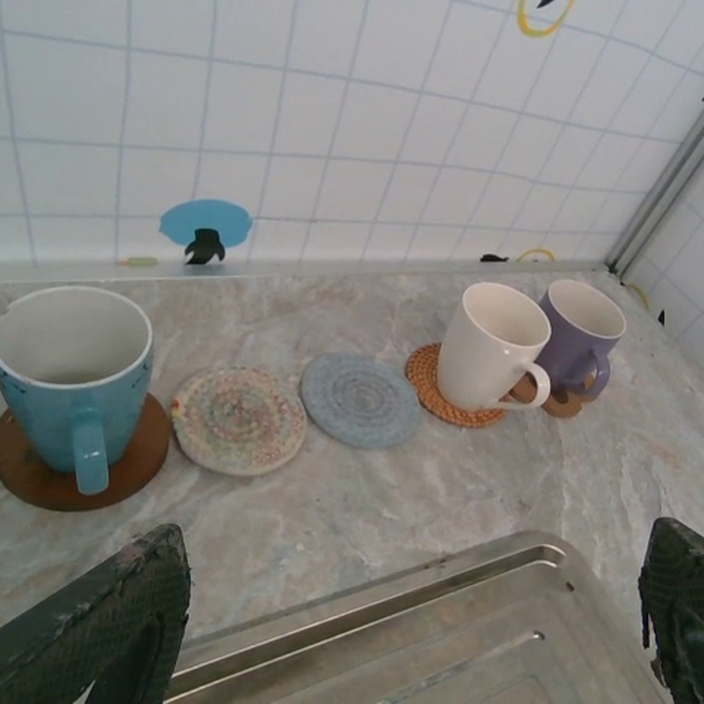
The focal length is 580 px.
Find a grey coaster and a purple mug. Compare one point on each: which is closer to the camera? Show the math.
Grey coaster: pixel (358, 399), depth ≈ 50.8 cm
Purple mug: pixel (587, 321), depth ≈ 59.8 cm
Depths: 50.8 < 59.8
Closer: grey coaster
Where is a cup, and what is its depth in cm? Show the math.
Pixel: (68, 345)
Edges: (39, 455), (91, 287)
Size in the image = √((91 - 39)² + (455 - 287)²) = 176 px
Physical size ≈ 10.7 cm
Distance = focal length · physical size / size in the image = 580 · 10.7 / 176 = 35.3 cm
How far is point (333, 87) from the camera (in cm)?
53.4
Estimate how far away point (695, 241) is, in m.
0.822
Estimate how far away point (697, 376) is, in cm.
73.2
